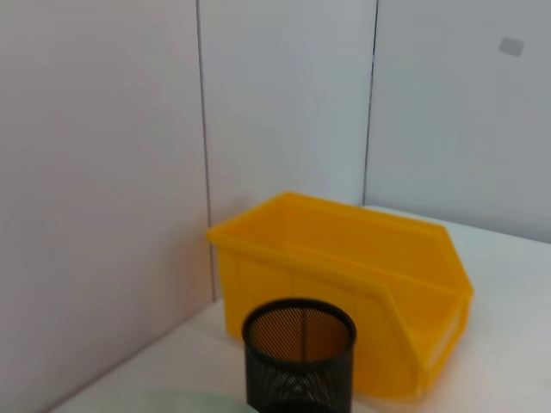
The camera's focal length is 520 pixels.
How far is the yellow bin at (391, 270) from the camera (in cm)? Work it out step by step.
True size ≈ 23.9 cm
Edges: (219, 270), (466, 323)
Size in the image = √((466 - 219)² + (323 - 270)²) = 253 px
Depth = focal length × true size / size in the image = 520 × 23.9 / 253 = 49.1 cm
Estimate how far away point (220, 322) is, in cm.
56.7
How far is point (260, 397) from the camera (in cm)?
36.5
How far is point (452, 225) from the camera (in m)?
0.802
